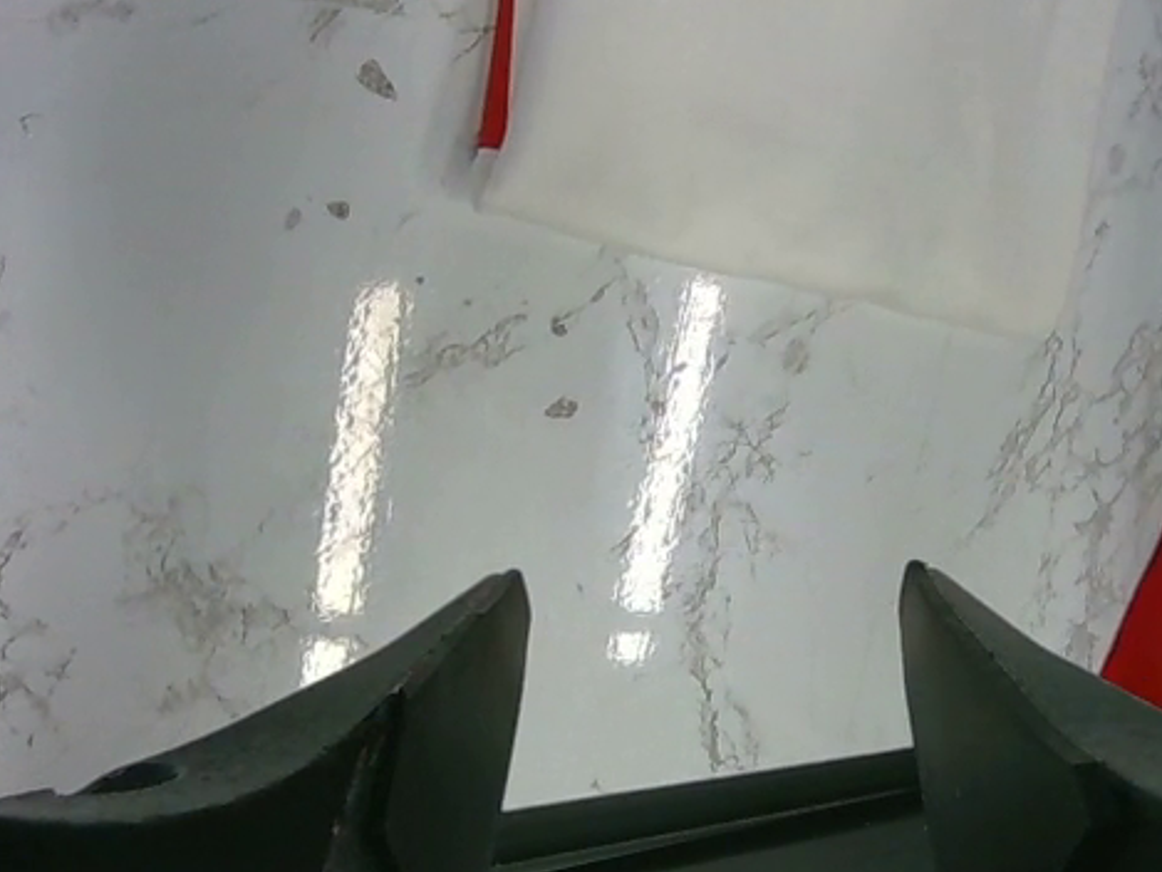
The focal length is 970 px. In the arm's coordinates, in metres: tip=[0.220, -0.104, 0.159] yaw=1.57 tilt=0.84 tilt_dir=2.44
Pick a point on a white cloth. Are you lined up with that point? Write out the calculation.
White cloth: at (796, 78)
Spot straight below the gripper: (392, 414)
Error right in the image ~ 0.140 m
Error up in the image ~ 0.095 m
Image right, in the arm's axes = (cos(yaw), sin(yaw)) = (cos(1.57), sin(1.57)) = (0.001, 1.000)
Image up, in the arm's axes = (-sin(yaw), cos(yaw)) = (-1.000, 0.001)
Move = error right * image right + error up * image up = 0.140 * (0.001, 1.000) + 0.095 * (-1.000, 0.001) = (-0.095, 0.140) m
Goal = tip + move = (0.220, -0.104) + (-0.095, 0.140) = (0.125, 0.036) m
Distance to move = sqrt((-0.095)**2 + 0.140**2) = 0.169 m
Lined up (within 0.02 m)? 0.169 >= 0.02, so no
